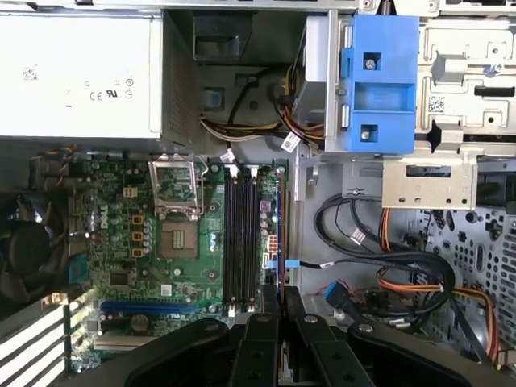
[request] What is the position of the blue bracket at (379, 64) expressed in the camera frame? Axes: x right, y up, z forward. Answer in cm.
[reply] [7.4, 8.1, 19.3]
